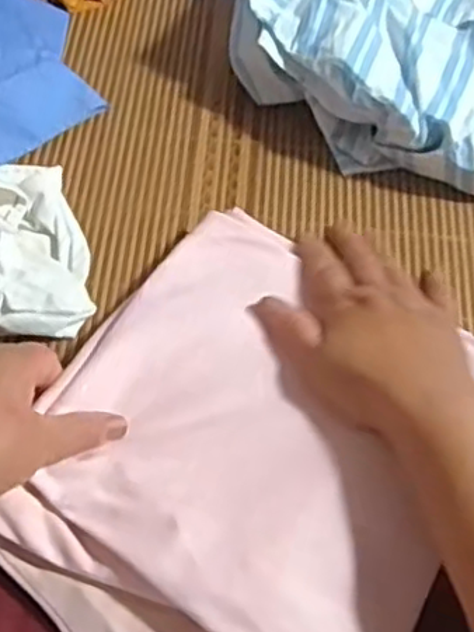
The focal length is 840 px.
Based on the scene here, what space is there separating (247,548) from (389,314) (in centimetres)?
16.1

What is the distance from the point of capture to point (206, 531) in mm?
441

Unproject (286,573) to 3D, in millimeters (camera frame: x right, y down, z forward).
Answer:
(25, 132, 429)

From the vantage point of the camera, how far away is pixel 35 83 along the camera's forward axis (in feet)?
2.060

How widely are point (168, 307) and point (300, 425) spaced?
0.365 ft

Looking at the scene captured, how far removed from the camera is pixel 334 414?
1.613ft

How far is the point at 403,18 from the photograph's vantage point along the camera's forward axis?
0.626 m

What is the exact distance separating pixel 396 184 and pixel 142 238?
0.196 meters

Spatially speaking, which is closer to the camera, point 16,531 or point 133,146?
point 16,531

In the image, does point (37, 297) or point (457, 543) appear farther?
point (37, 297)

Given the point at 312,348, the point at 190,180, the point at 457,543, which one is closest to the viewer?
the point at 457,543

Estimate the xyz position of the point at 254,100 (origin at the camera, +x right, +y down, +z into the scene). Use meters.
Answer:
(0.013, -0.168, 0.654)

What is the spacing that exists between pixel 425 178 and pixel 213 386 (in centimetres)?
25.0

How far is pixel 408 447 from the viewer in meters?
0.450

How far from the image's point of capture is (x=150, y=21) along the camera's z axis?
69.2cm

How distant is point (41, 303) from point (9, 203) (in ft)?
0.262

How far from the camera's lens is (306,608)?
0.422m

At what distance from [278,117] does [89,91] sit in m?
0.146

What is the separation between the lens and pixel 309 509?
45.1 centimetres

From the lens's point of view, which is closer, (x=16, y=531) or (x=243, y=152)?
(x=16, y=531)

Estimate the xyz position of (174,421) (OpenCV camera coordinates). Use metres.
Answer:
(-0.036, 0.061, 0.484)

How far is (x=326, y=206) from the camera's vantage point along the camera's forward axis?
0.611 meters

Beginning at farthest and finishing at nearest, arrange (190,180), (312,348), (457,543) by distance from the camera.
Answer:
1. (190,180)
2. (312,348)
3. (457,543)
